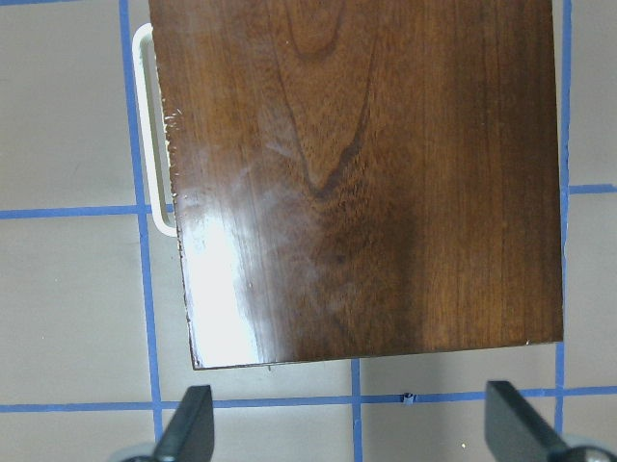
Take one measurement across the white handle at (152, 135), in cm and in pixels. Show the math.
Actual size ≈ 16.1 cm
Edge pixels: (140, 27), (164, 234)
Size in pixels = sqrt((164 - 140)^2 + (234 - 27)^2) = 208 px
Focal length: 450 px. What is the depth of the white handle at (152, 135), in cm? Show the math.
Depth = focal length * actual size / size in pixels = 450 * 16.1 / 208 = 34.8 cm
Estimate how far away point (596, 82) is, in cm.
49.2
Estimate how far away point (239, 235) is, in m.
0.302
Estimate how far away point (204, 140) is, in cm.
29.6
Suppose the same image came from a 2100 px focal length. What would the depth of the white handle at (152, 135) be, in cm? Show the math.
Depth = focal length * actual size / size in pixels = 2100 * 16.1 / 208 = 162.5 cm
